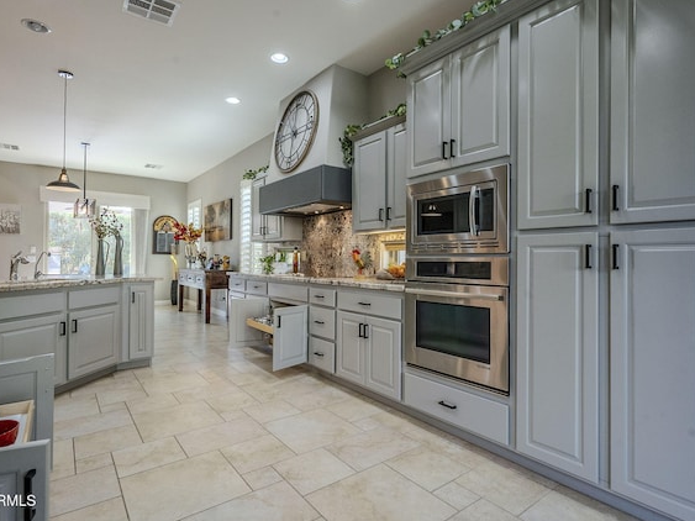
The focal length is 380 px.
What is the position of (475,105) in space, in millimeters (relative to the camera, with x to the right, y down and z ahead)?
(728, -880, 2190)

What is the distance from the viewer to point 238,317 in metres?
3.91

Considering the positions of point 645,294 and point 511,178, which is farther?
point 511,178

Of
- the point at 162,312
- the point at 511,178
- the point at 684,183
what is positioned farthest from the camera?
the point at 162,312

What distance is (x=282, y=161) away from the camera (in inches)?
168

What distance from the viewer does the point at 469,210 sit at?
85.4 inches

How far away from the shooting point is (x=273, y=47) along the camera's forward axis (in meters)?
3.35

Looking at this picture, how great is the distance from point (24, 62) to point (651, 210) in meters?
4.98

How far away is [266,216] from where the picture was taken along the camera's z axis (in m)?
4.88

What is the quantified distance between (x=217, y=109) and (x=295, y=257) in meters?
2.07

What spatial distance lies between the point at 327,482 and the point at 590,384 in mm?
1293

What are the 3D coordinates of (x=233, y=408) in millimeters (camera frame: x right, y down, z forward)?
(-820, 1063, 2748)

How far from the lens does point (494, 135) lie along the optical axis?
6.85 ft

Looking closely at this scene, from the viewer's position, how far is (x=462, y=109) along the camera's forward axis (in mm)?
2262

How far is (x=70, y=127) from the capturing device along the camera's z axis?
17.3ft

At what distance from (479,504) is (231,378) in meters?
2.36

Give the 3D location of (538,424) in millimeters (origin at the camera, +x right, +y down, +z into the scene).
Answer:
(935, 801, 1888)

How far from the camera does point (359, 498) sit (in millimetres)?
1735

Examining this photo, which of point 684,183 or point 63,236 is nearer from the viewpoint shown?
point 684,183

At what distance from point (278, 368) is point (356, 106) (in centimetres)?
261

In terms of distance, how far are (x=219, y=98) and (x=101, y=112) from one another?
1.65 metres

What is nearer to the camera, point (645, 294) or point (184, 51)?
point (645, 294)

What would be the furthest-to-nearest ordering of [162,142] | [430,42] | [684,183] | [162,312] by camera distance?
[162,312], [162,142], [430,42], [684,183]
